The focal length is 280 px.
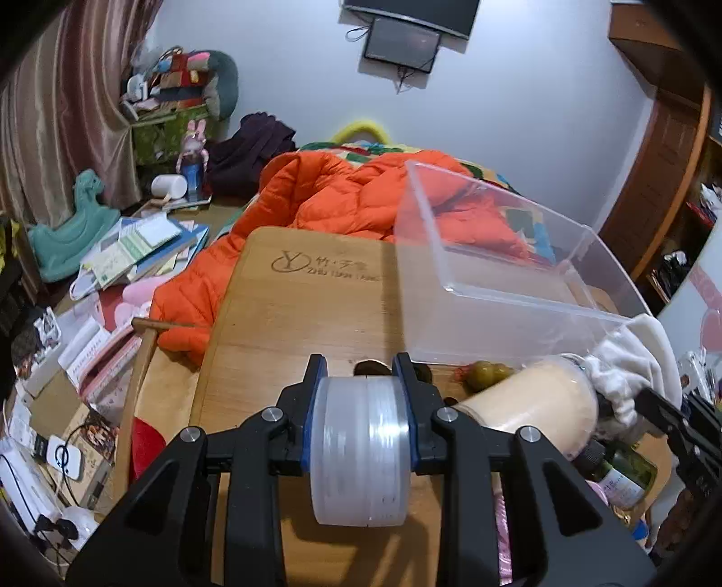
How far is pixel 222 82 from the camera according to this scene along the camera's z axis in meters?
1.134

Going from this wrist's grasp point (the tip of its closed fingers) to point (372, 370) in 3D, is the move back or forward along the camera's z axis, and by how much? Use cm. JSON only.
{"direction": "forward", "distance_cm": 3.4}

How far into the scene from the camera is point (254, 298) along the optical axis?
18.4 centimetres

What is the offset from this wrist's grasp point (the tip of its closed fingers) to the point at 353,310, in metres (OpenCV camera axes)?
(-0.005, -0.022, 0.064)

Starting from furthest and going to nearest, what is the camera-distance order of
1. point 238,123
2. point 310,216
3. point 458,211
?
1. point 238,123
2. point 310,216
3. point 458,211

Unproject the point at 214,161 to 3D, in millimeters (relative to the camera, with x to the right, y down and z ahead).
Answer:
(-501, -441, 771)

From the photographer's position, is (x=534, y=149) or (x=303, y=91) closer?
(x=303, y=91)

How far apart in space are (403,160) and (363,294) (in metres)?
0.276

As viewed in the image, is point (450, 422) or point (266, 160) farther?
point (266, 160)

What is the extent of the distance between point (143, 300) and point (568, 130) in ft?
7.976

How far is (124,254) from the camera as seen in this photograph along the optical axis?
461mm

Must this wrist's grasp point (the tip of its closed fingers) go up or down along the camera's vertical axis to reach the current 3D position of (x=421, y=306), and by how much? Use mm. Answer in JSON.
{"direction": "up", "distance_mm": 26}

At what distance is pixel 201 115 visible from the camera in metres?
1.148

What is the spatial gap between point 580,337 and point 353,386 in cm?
17.8

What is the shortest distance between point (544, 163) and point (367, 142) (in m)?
1.305

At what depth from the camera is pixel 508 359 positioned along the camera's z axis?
0.574 feet

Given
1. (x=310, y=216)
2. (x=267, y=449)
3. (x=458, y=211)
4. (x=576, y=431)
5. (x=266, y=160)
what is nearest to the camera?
(x=267, y=449)

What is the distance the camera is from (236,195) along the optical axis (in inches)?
31.83

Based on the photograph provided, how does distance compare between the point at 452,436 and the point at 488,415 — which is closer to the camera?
the point at 452,436

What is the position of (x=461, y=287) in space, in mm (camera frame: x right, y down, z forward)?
(45, -2, 120)

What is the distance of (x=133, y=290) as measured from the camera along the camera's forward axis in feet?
1.429

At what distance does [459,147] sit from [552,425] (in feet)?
6.140

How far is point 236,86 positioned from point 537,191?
2.222 metres

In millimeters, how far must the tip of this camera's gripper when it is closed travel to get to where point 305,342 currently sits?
52

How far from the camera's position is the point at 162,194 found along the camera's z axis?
0.741 meters

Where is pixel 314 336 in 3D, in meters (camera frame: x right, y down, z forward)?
(-0.030, 0.028, 0.173)

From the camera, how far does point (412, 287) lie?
0.590 ft
